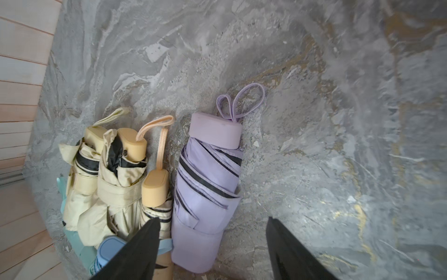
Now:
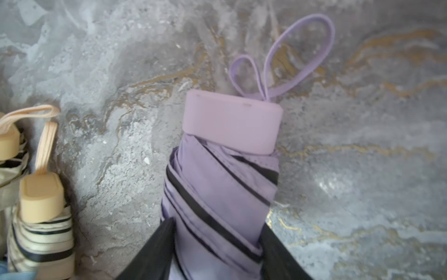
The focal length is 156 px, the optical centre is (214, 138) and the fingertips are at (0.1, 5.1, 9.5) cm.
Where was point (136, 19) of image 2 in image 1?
[245, 32]
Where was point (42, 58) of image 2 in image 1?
[163, 82]
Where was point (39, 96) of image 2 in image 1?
[158, 111]
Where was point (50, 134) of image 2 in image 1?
[163, 140]
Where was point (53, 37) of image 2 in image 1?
[172, 65]
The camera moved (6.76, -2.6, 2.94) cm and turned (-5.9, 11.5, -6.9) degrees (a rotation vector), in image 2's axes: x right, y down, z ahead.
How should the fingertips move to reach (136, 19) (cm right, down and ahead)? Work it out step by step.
Same point in image 1: (245, 32)
Lens distortion: small
Without the rotation = (245, 32) rotated by (5.9, -11.5, 6.9) degrees = (229, 13)
Shift in x = 229 - 136 = 93 px
Pixels from centre = 229 - 214 = 15 px
Depth = (focal length * move right - pixels from centre * move ahead) / shift = (156 * 6.76 - 15 * 2.94) / 93 = (1054.56 - 44.1) / 93 = 1010.46 / 93 = 10.9 cm
Right of the camera ~ -5.5 cm
Down from the camera ~ -7.7 cm
From the fingertips = (right, down, depth) - fingertips = (-5.5, -7.7, 10.9) - (0.1, 5.1, 9.5) = (-5.6, -12.8, 1.4) cm
Between the fingers? no
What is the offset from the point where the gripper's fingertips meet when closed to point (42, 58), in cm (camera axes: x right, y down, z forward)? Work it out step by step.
Same point in image 1: (163, 82)
Lens distortion: small
Without the rotation = (163, 82) rotated by (5.9, -11.5, 6.9) degrees = (131, 48)
Shift in x = 131 - 42 = 89 px
Pixels from centre = 131 - 214 = -83 px
Depth = (focal length * move right - pixels from centre * move ahead) / shift = (156 * 6.76 - (-83) * 2.94) / 89 = (1054.56 - (-244.02)) / 89 = 1298.58 / 89 = 14.6 cm
Right of the camera ~ -16.1 cm
Down from the camera ~ -6.9 cm
From the fingertips = (right, down, depth) - fingertips = (-16.1, -6.9, 14.6) - (0.1, 5.1, 9.5) = (-16.2, -12.0, 5.1) cm
Between the fingers? no
